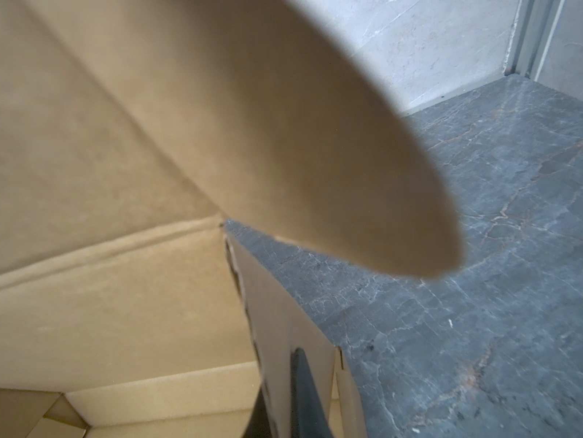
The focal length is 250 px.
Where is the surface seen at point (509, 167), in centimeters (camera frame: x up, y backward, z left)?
(5.3, -27.7, -24.3)

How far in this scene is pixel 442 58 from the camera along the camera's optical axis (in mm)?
388

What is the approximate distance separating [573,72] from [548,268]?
29.5 centimetres

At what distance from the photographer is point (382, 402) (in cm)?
18.6

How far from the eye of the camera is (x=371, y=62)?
14.93 inches

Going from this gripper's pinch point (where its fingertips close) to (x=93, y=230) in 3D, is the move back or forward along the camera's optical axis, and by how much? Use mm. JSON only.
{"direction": "back", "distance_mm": 36}

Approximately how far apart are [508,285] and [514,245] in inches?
1.60

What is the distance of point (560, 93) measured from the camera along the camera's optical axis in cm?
32.0

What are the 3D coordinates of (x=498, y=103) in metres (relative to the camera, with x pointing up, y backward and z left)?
(0.151, -0.347, -0.288)

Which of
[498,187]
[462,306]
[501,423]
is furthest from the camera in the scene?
[498,187]

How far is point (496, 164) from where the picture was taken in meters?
0.285

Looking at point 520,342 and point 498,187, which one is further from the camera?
point 498,187

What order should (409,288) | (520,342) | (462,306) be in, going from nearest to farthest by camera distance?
(520,342), (462,306), (409,288)

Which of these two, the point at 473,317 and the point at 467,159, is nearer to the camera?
the point at 473,317

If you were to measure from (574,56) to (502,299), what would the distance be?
358 millimetres

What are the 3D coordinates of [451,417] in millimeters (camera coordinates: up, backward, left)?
(-128, -169, -110)

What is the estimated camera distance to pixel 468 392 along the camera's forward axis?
0.574ft

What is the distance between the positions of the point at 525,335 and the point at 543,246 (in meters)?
0.081

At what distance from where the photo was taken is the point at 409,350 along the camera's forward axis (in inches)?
7.95

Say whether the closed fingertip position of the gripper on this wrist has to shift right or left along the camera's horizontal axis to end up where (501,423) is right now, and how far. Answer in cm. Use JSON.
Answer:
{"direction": "right", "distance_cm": 13.9}

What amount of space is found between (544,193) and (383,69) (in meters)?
0.264

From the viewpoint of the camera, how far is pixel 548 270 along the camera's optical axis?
205 millimetres

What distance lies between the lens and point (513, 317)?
0.193 m

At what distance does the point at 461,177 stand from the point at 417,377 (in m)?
0.213

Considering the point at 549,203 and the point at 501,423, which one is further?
the point at 549,203

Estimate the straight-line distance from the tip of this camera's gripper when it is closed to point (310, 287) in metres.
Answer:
0.174

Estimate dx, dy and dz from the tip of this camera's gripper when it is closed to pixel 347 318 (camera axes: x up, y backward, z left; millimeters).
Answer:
(-37, -139, -55)
